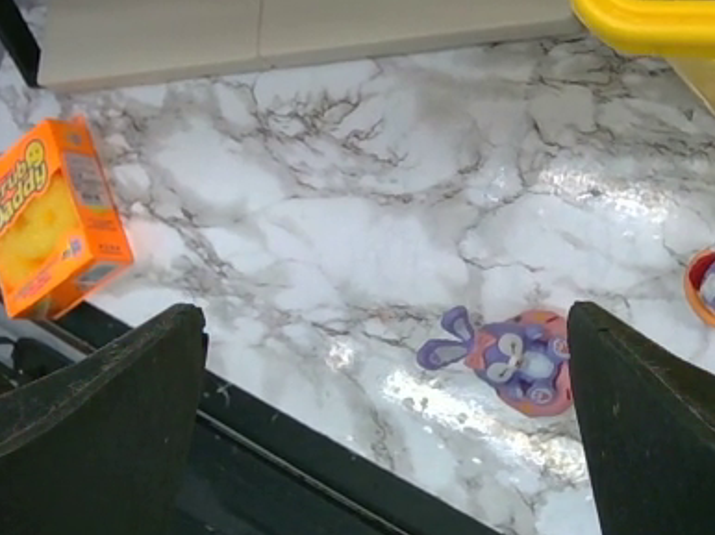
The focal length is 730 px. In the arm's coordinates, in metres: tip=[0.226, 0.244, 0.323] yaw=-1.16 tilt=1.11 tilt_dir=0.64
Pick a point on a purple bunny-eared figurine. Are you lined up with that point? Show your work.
Purple bunny-eared figurine: pixel (504, 356)
Going straight down, the gripper lands at: (620, 344)
Error right in the picture: about -0.057 m
Error up in the picture: about -0.006 m
Picture right, in the arm's axes = (cos(yaw), sin(yaw)) = (cos(-1.16), sin(-1.16)) = (0.399, -0.917)
Picture up, in the arm's axes = (-sin(yaw), cos(yaw)) = (0.917, 0.399)
Move = error right * picture right + error up * picture up = -0.057 * (0.399, -0.917) + (-0.006) * (0.917, 0.399) = (-0.028, 0.050) m
Target = tip + move = (0.226, 0.244) + (-0.028, 0.050) = (0.198, 0.294) m
Length of the move = sqrt((-0.028)^2 + 0.050^2) = 0.057 m
Lined up (within 0.02 m)? 0.057 >= 0.02, so no
